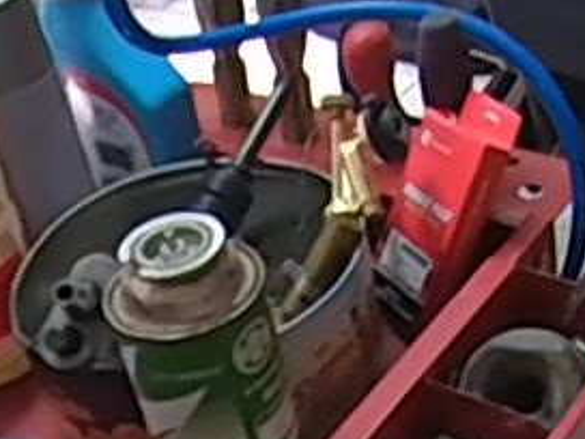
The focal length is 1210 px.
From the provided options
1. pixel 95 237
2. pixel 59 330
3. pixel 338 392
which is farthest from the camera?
pixel 95 237

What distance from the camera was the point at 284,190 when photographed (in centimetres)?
75.4

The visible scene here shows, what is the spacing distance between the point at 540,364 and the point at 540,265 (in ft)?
0.366

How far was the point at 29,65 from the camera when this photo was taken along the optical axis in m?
0.747

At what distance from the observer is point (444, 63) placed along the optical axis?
0.729 metres

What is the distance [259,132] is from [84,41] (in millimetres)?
125

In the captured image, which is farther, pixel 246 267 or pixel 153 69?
pixel 153 69

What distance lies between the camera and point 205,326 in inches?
19.93

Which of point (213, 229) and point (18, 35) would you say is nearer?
point (213, 229)

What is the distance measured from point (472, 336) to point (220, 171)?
7.86 inches

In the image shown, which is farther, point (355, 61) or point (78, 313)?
point (355, 61)

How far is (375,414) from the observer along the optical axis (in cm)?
59.6

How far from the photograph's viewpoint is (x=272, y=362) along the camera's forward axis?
1.760 ft

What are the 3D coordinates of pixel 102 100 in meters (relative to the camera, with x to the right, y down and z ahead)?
(-0.121, -0.077, 0.807)

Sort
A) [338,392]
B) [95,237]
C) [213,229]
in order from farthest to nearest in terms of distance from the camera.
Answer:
[95,237]
[338,392]
[213,229]

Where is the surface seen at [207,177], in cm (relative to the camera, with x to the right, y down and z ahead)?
(-4.9, -2.5, 73.9)

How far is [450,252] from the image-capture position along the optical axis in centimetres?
69.4

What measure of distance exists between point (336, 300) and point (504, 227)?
0.136 meters

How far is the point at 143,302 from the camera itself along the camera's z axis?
0.506 m

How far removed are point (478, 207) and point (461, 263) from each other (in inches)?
1.40

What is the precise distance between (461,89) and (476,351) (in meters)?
0.187

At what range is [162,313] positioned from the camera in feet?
1.658

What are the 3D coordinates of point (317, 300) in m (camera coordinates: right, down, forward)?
(0.014, 0.044, 0.661)
